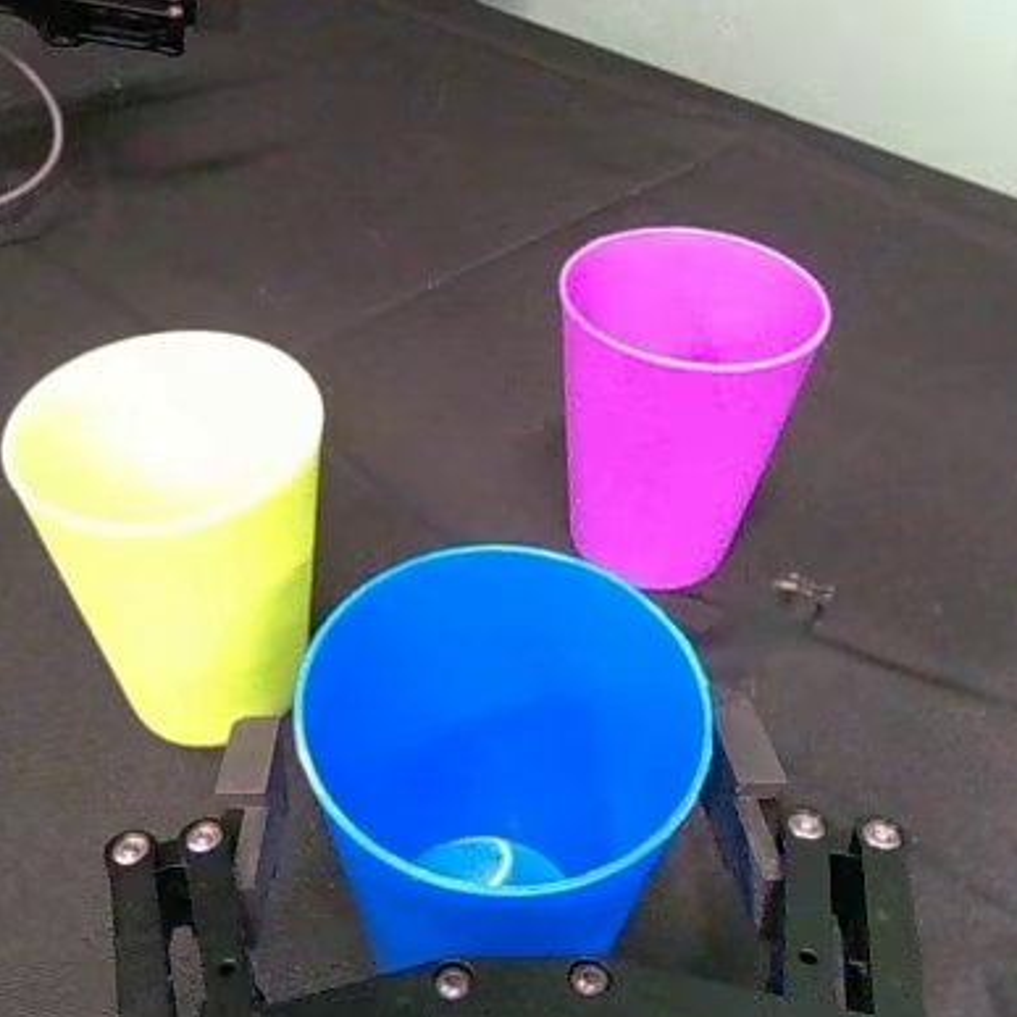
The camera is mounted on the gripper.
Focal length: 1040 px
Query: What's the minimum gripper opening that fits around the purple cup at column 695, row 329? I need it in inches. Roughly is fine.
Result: It measures about 2 in.
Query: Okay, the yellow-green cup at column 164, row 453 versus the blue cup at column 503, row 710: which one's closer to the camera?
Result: I'd say the blue cup.
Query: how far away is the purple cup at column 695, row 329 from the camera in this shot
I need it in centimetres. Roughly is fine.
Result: Maybe 28 cm.
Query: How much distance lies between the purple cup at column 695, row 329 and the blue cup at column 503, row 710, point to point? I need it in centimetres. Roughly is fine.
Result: Best guess: 14 cm.
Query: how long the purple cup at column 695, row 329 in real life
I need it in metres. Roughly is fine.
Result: About 0.09 m.
